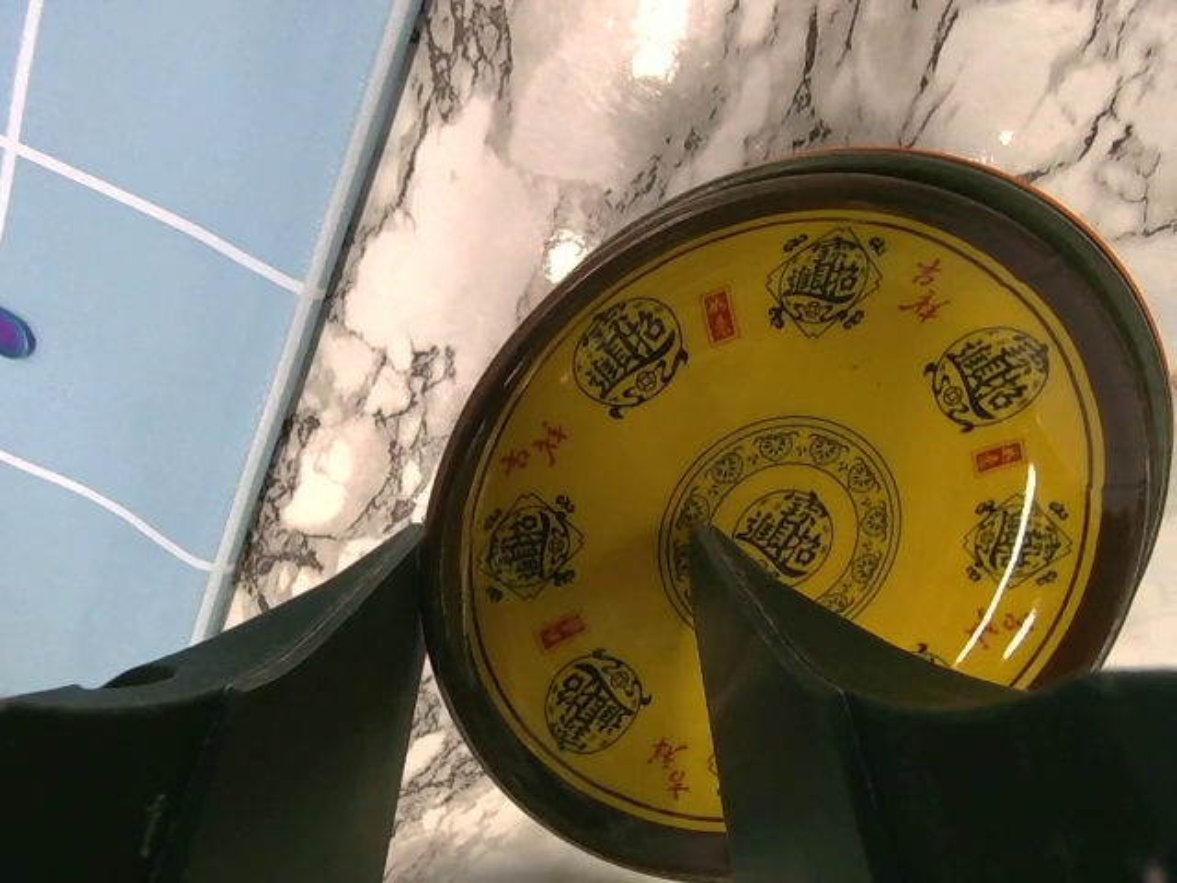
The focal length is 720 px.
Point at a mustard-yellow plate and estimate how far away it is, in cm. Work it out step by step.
Position in the image: (856, 372)
Endpoints: (442, 683), (1134, 292)
Apparent span = √((1134 - 442)² + (683 - 292)²) = 795 px
Real span ≈ 15.4 cm
Distance = focal length × real span / apparent span = 720 × 15.4 / 795 = 13.9 cm
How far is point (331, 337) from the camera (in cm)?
18.5
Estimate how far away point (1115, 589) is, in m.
0.155
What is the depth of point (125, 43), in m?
0.164
